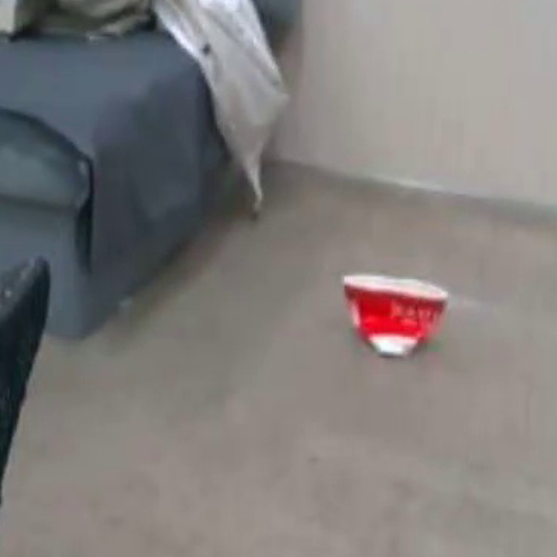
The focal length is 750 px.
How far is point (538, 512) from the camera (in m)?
0.879
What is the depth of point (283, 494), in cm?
89.4
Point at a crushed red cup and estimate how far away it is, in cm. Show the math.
Location: (395, 311)
Edges: (350, 312), (441, 322)
Size in the image = √((441 − 350)² + (322 − 312)²) = 92 px
Physical size ≈ 13.5 cm
Distance from the camera = focal length × physical size ÷ size in the image = 750 × 13.5 ÷ 92 = 110.1 cm
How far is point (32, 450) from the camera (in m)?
0.939
